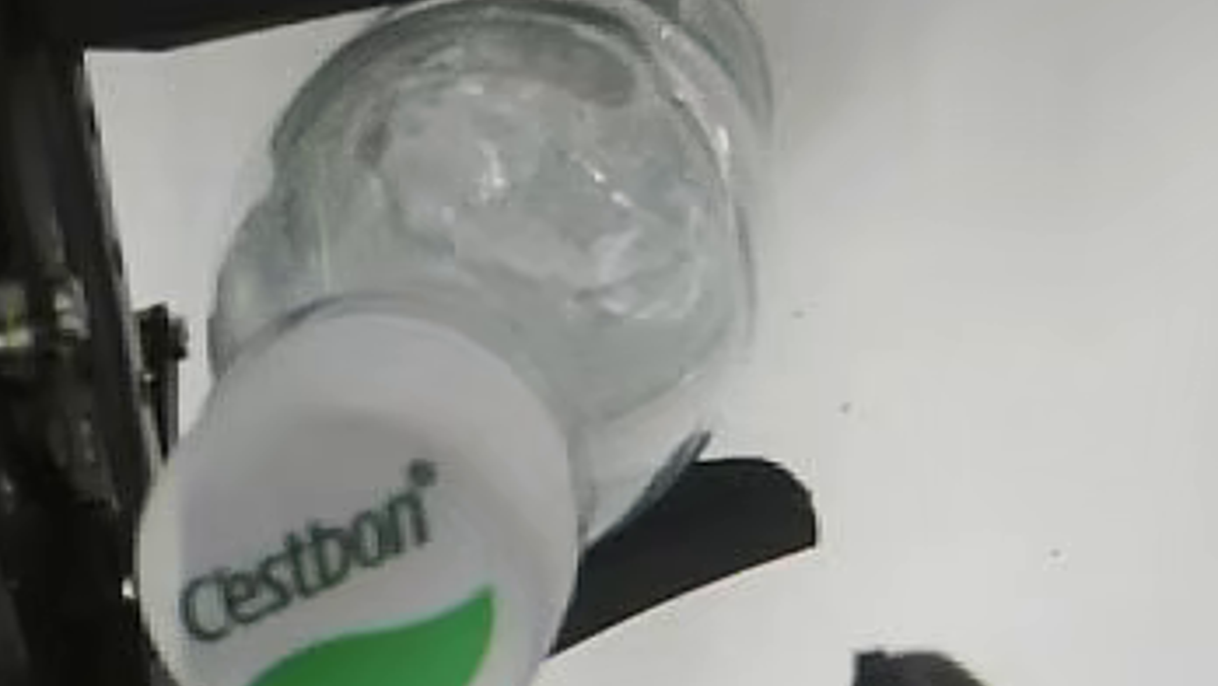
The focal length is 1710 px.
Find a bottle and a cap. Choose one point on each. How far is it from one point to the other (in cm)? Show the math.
Bottle: at (526, 211), depth ≈ 17.0 cm
Cap: at (358, 586), depth ≈ 12.1 cm
Gap in the image plane ≈ 3.5 cm
Depth gap = 17.0 - 12.1 = 4.9 cm
Straight-line distance = sqrt(gap in the image plane^2 + depth gap^2) = sqrt(3.5^2 + 4.9^2) = 6.0 cm
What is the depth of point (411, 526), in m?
0.120
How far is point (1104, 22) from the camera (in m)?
0.261
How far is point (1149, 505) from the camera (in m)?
0.284
